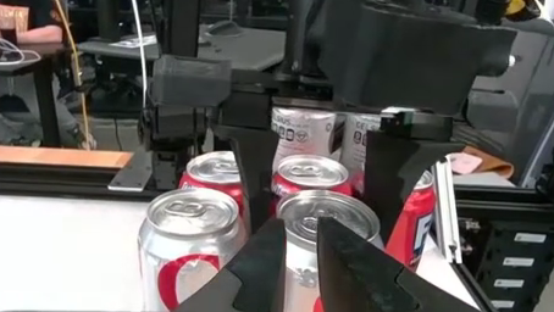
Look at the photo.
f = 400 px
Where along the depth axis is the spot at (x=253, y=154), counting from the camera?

19.3 cm.

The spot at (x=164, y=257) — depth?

21.4 cm.

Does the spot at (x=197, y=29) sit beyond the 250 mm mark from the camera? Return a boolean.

True

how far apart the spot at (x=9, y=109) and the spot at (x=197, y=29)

236.6 cm.

